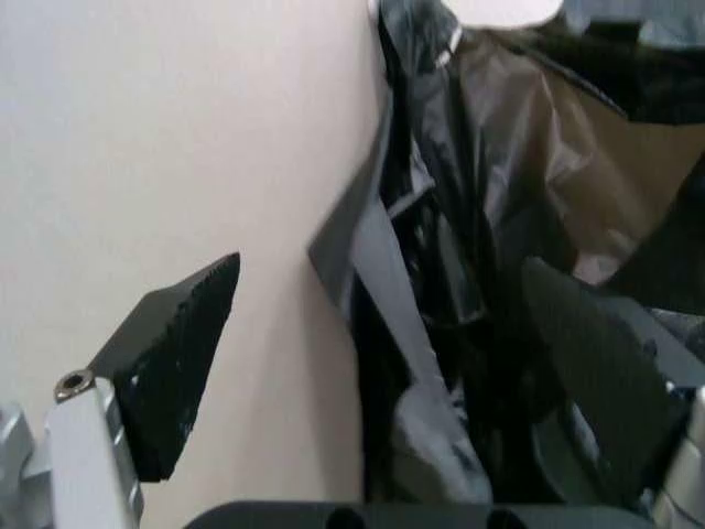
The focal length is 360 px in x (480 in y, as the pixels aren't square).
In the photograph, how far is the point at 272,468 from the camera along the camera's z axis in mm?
262

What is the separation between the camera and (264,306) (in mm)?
249

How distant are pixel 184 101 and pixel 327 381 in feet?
0.609

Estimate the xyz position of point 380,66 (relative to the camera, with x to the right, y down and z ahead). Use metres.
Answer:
(0.024, -0.128, 0.302)

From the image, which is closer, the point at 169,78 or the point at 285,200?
the point at 169,78

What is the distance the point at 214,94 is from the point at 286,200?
68 mm

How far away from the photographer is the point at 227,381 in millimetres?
236

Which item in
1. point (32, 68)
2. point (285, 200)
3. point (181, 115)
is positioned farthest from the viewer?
point (285, 200)

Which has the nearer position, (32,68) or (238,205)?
(32,68)

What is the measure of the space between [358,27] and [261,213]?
13.9 cm

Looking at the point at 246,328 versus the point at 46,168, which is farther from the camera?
the point at 246,328

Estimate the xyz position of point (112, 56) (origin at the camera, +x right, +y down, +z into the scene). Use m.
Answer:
(-0.124, -0.082, 0.183)

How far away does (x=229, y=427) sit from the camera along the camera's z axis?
0.239m

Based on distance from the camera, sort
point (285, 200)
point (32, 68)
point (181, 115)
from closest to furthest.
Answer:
1. point (32, 68)
2. point (181, 115)
3. point (285, 200)

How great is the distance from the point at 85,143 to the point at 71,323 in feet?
0.226

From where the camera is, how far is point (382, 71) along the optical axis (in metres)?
0.303

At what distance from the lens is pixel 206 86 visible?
0.701 feet

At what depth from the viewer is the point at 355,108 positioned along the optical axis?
28.6cm

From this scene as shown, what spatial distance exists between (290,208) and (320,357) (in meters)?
0.093

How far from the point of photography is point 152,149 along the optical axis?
0.198 m

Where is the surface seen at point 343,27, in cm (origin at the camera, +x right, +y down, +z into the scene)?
(-0.7, -13.9, 27.3)

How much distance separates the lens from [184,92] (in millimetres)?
206

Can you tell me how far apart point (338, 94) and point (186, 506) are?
0.238 meters
